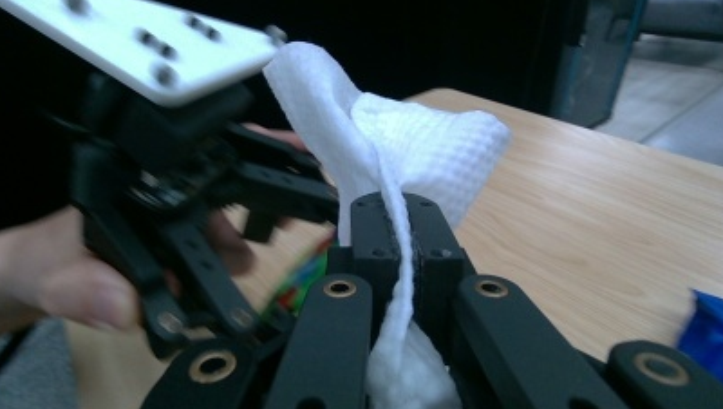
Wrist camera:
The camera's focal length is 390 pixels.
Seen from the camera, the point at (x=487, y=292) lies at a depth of 0.069m.
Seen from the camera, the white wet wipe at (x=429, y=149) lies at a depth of 0.115m.
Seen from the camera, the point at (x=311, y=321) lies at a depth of 0.061m.
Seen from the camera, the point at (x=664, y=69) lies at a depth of 2.607m.
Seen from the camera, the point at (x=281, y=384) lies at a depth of 0.049m.
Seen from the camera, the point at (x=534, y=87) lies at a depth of 1.376m.
